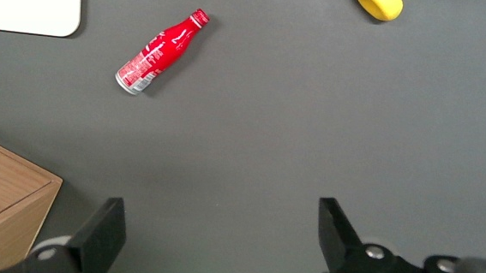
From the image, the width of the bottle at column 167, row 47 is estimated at 51 mm.
